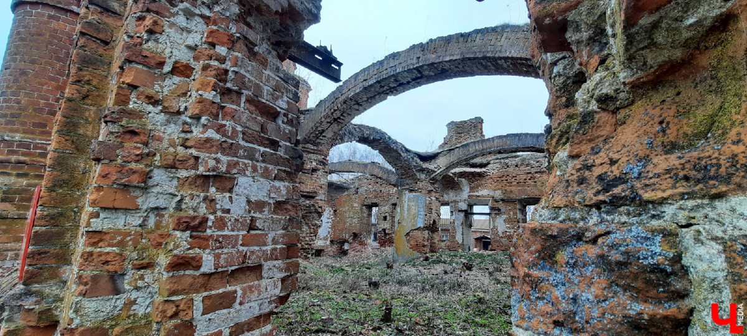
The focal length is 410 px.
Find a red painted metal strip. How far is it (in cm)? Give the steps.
Position in the image: (28, 231)
Endpoints: (19, 280), (38, 185)
Span in the image = √((38 − 19)² + (280 − 185)²) = 97 px
Actual span ≈ 55.0 cm
Depth = focal length × actual span ÷ span in the image = 410 × 55.0 ÷ 97 = 232.5 cm
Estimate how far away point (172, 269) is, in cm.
225.4
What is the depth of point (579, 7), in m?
1.943
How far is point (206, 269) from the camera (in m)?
2.304
